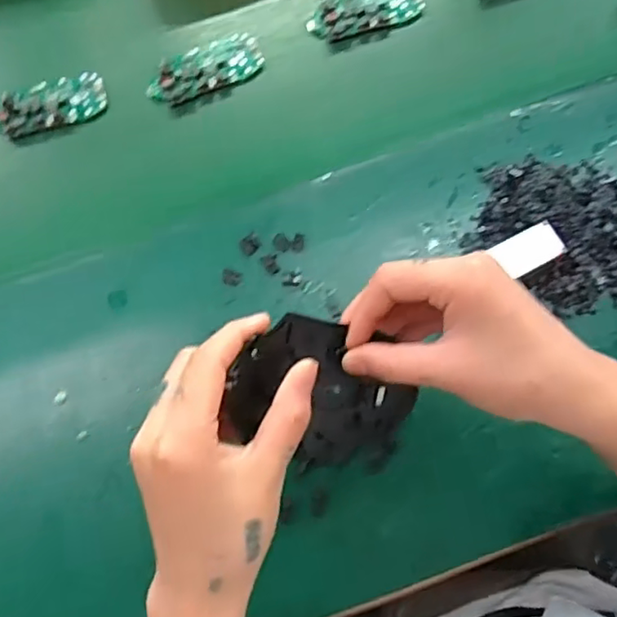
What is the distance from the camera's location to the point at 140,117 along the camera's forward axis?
1.697ft

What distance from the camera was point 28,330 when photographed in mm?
450

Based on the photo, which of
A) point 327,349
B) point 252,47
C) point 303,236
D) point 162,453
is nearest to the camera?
point 162,453

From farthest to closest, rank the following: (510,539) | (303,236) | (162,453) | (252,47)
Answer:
1. (252,47)
2. (303,236)
3. (510,539)
4. (162,453)

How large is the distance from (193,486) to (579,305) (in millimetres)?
311

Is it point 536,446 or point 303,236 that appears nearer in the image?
point 536,446

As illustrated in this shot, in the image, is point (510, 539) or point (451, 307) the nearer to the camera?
point (451, 307)

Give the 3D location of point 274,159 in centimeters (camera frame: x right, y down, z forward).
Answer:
(-2.8, -12.5, 50.8)

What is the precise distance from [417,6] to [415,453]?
37.8 centimetres

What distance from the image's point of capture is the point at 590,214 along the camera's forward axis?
1.502 feet

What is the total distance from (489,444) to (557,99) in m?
0.280

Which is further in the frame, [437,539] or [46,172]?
[46,172]

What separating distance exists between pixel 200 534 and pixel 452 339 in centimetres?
14.9

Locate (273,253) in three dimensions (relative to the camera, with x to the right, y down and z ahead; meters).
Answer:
(-0.026, -0.042, 0.462)

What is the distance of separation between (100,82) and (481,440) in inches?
16.78

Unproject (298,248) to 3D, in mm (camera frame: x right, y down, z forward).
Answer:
(-7, -46, 462)

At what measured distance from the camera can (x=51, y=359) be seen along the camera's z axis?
1.457 ft

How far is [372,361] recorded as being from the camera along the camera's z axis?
318 millimetres

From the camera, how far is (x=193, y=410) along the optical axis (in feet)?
0.903

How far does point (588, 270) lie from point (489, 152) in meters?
0.118

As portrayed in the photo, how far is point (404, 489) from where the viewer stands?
413 mm

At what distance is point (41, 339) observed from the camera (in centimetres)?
44.8

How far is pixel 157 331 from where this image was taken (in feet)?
1.469
